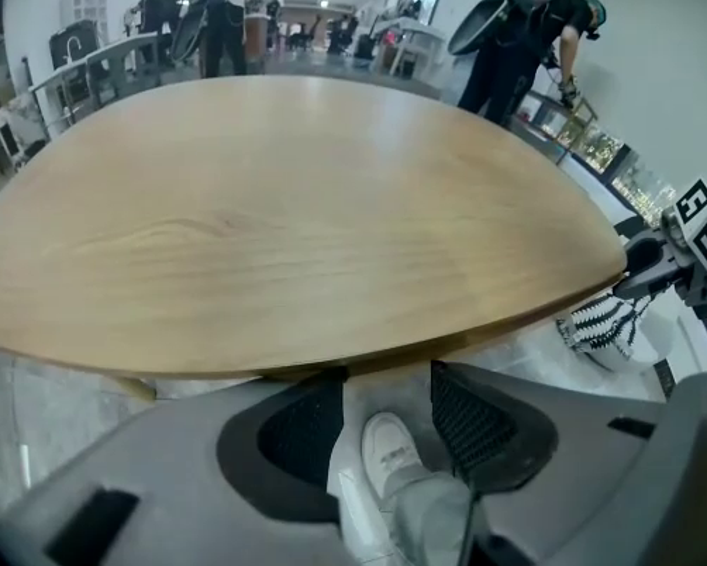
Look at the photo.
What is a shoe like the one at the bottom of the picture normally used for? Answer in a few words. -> Protecting the foot while walking
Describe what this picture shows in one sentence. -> A wide-angle view from a gripper with grey and black jaws shows an empty wooden surface with a curved edge, with people in dark clothes and a busy room in the background.
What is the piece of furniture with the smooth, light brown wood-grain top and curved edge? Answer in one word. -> Table
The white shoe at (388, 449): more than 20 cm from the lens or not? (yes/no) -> Yes
